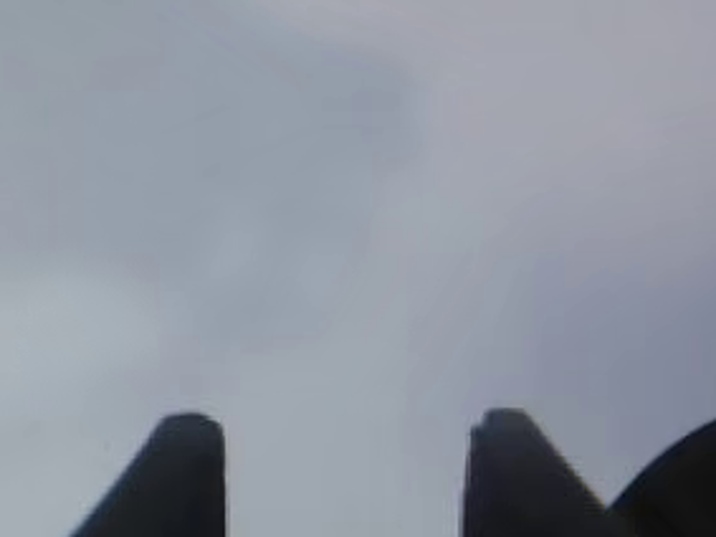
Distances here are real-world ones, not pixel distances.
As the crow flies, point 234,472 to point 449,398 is 4.4 cm.
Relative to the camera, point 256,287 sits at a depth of 23.3 cm.
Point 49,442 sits 24.2 cm from the camera.
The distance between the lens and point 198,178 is 22.8 cm.
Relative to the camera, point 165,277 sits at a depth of 23.3 cm.
